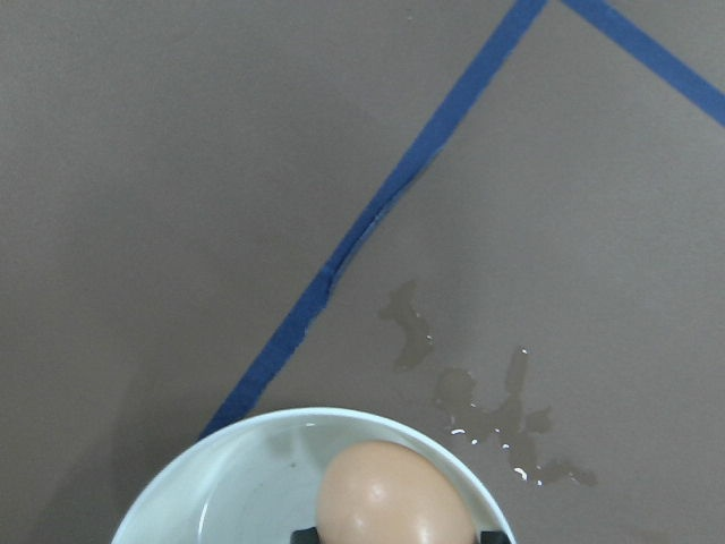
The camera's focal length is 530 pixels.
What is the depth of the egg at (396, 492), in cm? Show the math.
Real size ≈ 4.0 cm
Edges: (320, 492), (457, 492)
Size in pixels = 457 - 320 = 137 px
Distance = focal length · real size / size in pixels = 530 · 4.0 / 137 = 15.5 cm
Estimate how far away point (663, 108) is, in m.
0.200
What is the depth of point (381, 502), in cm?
14.3
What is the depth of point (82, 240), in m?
0.193
